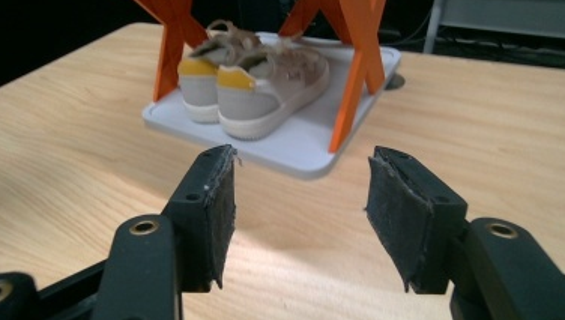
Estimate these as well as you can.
Query: pixel (x=301, y=290) or pixel (x=444, y=48) nearer to camera
Answer in a sentence.
Result: In the depth comparison of pixel (x=301, y=290) and pixel (x=444, y=48), the closer one is pixel (x=301, y=290).
Query: Based on this photo, what's the distance between pixel (x=38, y=140) and pixel (x=170, y=138)? Answer in a sentence.
Result: As the crow flies, pixel (x=38, y=140) to pixel (x=170, y=138) is 17.0 cm.
Query: Camera-wise, pixel (x=295, y=176) or pixel (x=170, y=138), which is closer? Answer in a sentence.
Result: Out of pixel (x=295, y=176) and pixel (x=170, y=138), closest to the camera is pixel (x=295, y=176).
Query: What is the depth value of pixel (x=451, y=170)? Answer in a sentence.
Result: The photo places pixel (x=451, y=170) at a depth of 28.3 cm.
